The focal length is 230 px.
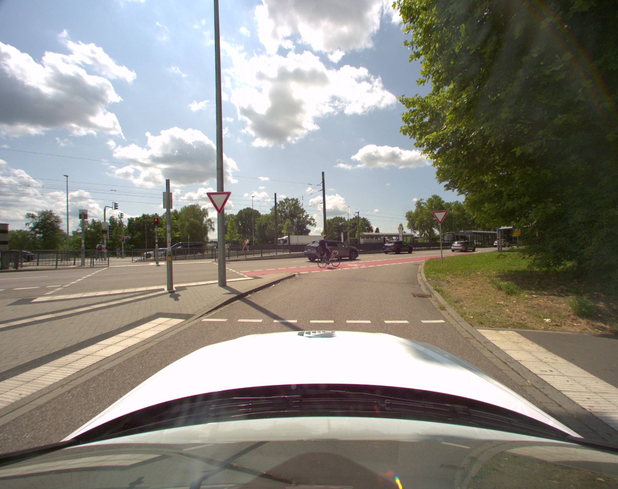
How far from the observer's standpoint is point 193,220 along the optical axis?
6507cm

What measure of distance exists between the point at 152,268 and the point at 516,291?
1650 centimetres

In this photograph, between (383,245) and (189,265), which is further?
(383,245)

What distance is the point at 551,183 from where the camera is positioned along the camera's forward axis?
665cm

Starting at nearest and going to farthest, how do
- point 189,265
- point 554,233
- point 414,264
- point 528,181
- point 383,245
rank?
point 554,233, point 528,181, point 414,264, point 189,265, point 383,245

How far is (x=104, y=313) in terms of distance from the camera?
5.10 metres

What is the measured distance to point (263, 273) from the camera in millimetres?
11271

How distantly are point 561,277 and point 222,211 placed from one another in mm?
10221

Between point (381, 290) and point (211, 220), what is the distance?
2879 inches

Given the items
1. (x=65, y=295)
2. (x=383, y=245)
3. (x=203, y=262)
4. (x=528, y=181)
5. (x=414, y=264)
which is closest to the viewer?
(x=528, y=181)

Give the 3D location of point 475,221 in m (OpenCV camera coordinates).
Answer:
(6.23, -0.81, 8.89)

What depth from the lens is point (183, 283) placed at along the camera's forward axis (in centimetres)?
880

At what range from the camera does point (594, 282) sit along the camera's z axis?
575 centimetres

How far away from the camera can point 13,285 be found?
8453 mm

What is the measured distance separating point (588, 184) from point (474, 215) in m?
3.31

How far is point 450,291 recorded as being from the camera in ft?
21.5

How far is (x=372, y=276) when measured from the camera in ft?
33.6

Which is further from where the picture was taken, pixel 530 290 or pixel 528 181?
pixel 528 181

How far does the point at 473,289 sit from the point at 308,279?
553cm

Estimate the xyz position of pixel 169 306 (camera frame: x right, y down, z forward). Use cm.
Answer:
(-349, 151, 562)

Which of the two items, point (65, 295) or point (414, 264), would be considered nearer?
point (65, 295)

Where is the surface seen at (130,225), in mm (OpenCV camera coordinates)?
(-47972, -4611, 60720)

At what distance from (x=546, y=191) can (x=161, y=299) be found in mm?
11156
